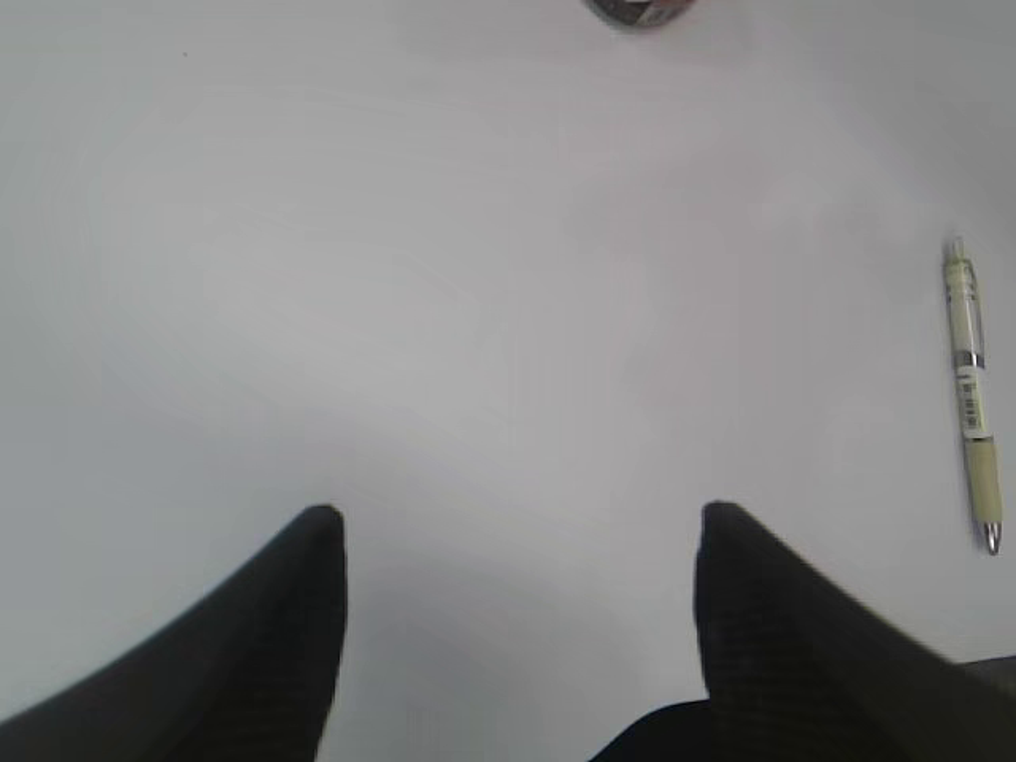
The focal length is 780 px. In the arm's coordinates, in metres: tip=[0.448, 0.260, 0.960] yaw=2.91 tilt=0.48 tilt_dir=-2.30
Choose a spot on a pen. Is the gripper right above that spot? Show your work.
Pen: at (961, 281)
Where the gripper would land: (398, 460)
Gap right in the picture ≈ 0.252 m
Gap up in the picture ≈ 0.079 m
Picture right, in the arm's axes = (cos(yaw), sin(yaw)) = (cos(2.91), sin(2.91)) = (-0.973, 0.230)
Picture up, in the arm's axes = (-sin(yaw), cos(yaw)) = (-0.230, -0.973)
Move = gap right * picture right + gap up * picture up = 0.252 * (-0.973, 0.230) + 0.079 * (-0.230, -0.973) = (-0.263, -0.019) m
Goal = tip + move = (0.448, 0.260) + (-0.263, -0.019) = (0.185, 0.241) m
Length of the move = sqrt((-0.263)^2 + (-0.019)^2) = 0.264 m
Lined up (within 0.02 m)? 0.264 >= 0.02, so no
